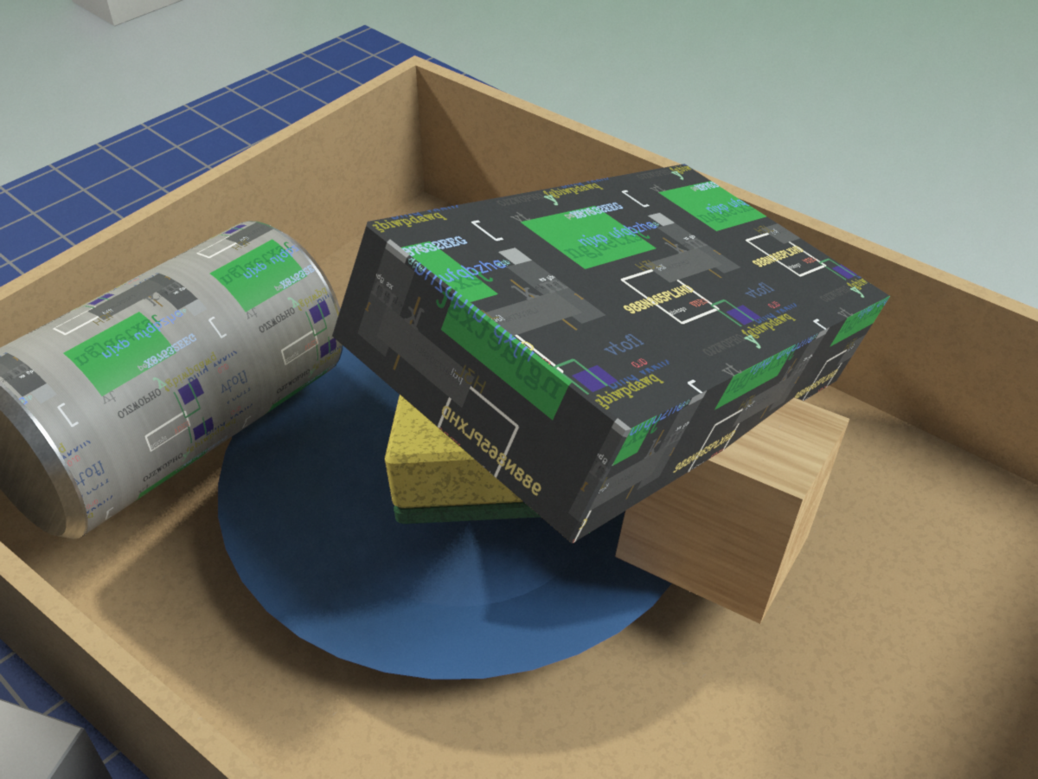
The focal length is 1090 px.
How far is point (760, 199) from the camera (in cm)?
44.3
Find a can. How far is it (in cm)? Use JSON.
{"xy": [159, 374], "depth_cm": 35.5}
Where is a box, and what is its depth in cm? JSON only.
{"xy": [599, 331], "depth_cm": 28.6}
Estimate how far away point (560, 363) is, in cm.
26.6
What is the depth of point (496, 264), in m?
0.296
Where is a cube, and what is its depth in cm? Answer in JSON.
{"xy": [739, 511], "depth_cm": 33.2}
